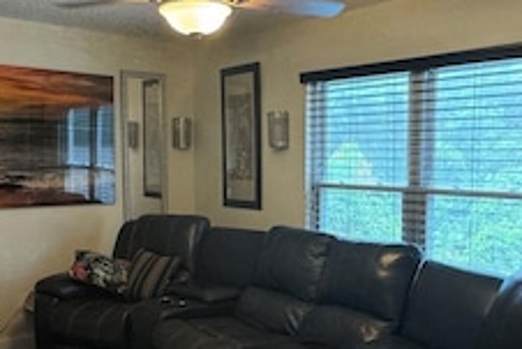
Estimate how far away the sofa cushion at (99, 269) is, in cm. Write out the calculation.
Edges: (70, 265), (128, 280)
Real span ≈ 38.0 cm
Span in the image = √((128 - 70)² + (280 - 265)²) = 60 px
Focal length ≈ 640 px
Depth = focal length · real span / span in the image = 640 · 38.0 / 60 = 405.3 cm
